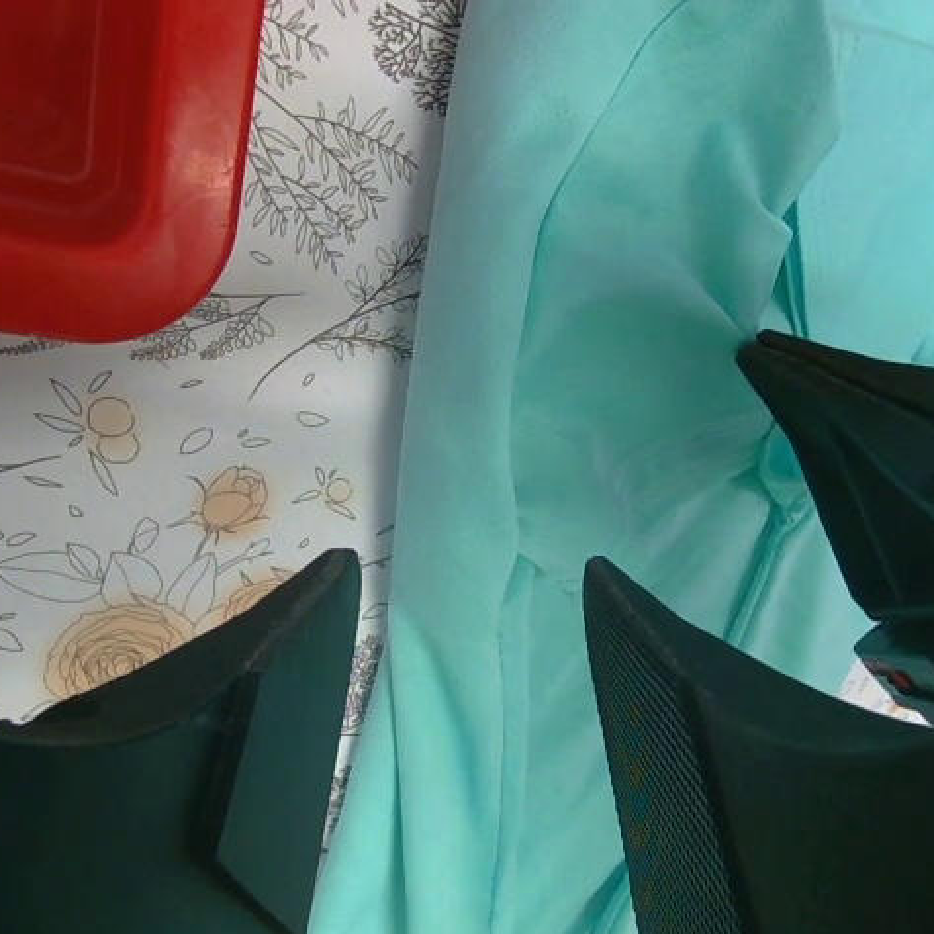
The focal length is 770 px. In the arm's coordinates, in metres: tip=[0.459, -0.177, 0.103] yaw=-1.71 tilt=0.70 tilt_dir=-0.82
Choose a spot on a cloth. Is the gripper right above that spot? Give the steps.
Cloth: pixel (676, 177)
Spot straight below the gripper: (333, 452)
Gap right in the image ≈ 0.091 m
Gap up in the image ≈ 0.073 m
Image right, in the arm's axes = (cos(yaw), sin(yaw)) = (cos(-1.71), sin(-1.71)) = (-0.139, -0.990)
Image up, in the arm's axes = (-sin(yaw), cos(yaw)) = (0.990, -0.139)
Move = gap right · image right + gap up · image up = 0.091 · (-0.139, -0.990) + 0.073 · (0.990, -0.139) = (0.060, -0.100) m
Goal = tip + move = (0.459, -0.177) + (0.060, -0.100) = (0.519, -0.277) m
Length of the move = √(0.060² + (-0.100)²) = 0.117 m
Lined up (within 0.02 m)? 0.117 ≥ 0.02, so no
